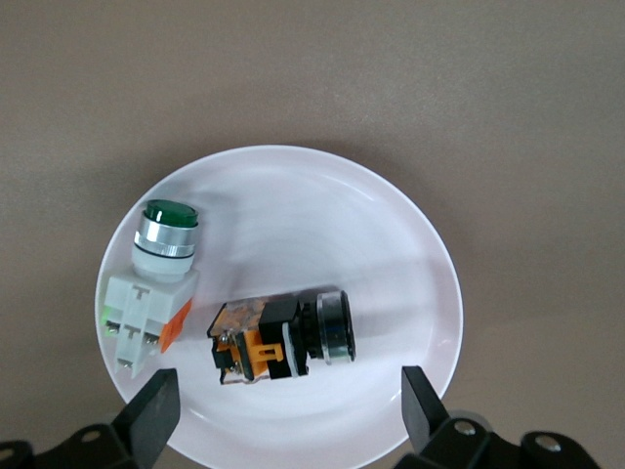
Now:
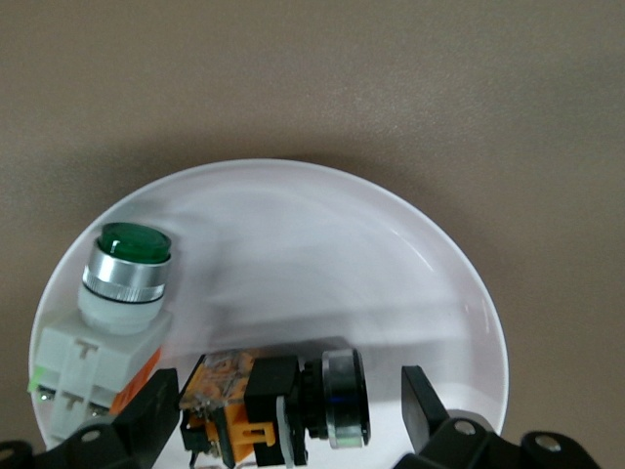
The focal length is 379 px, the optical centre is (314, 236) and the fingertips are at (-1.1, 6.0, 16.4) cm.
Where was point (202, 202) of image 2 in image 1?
[221, 182]
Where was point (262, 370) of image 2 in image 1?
[271, 308]
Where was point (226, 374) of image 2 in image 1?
[243, 313]
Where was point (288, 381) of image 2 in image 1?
[291, 312]
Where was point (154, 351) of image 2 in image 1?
[188, 298]
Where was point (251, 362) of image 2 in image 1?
[262, 305]
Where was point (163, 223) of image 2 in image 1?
[191, 199]
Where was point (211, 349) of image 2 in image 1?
[231, 298]
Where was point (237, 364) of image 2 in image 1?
[252, 307]
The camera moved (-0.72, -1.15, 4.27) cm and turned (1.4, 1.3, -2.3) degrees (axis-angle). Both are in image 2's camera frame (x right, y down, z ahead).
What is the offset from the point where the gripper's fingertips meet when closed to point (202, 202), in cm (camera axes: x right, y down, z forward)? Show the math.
In image 1: (221, 182)
Lens distortion: small
With the camera's turn undone = (221, 182) rotated by (-1.4, -1.3, 2.3) degrees = (214, 187)
Shift in y = 187 − 202 = -15 px
Pixels from centre = 187 − 236 = -49 px
Depth = (focal length × move down − pixels from centre × move ahead) ÷ shift = (379 × (-1.15) − (-49) × 4.27) ÷ (-15) = (-435.85 − (-209.23)) ÷ (-15) = -226.62 ÷ (-15) = 15.1 cm
Right of the camera = (x − centre x) × depth ÷ focal length = (202 − 314) × 15.1 ÷ 379 = -4.5 cm
Down from the camera = (y − centre y) × depth ÷ focal length = (202 − 236) × 15.1 ÷ 379 = -1.4 cm
From the fingertips = (right, down, depth) − fingertips = (-4.5, -1.4, 15.1) − (-1.1, 6.0, 16.4) = (-3.4, -7.4, -1.3) cm
Is that point where the fingertips would close? no
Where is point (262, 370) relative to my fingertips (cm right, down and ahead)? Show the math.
In image 1: (271, 308)
Lens distortion: small
With the camera's turn undone = (271, 308) rotated by (-1.4, -1.3, 2.3) degrees = (259, 316)
Shift in y = 316 − 370 = -54 px
Pixels from centre = 316 − 236 = 80 px
Depth = (focal length × move down − pixels from centre × move ahead) ÷ shift = (379 × (-1.15) − 80 × 4.27) ÷ (-54) = (-435.85 − 341.6) ÷ (-54) = -777.45 ÷ (-54) = 14.4 cm
Right of the camera = (x − centre x) × depth ÷ focal length = (262 − 314) × 14.4 ÷ 379 = -2.0 cm
Down from the camera = (y − centre y) × depth ÷ focal length = (370 − 236) × 14.4 ÷ 379 = 5.1 cm
From the fingertips = (right, down, depth) − fingertips = (-2.0, 5.1, 14.4) − (-1.1, 6.0, 16.4) = (-0.9, -0.9, -2.0) cm
Is that point where the fingertips would close? maybe
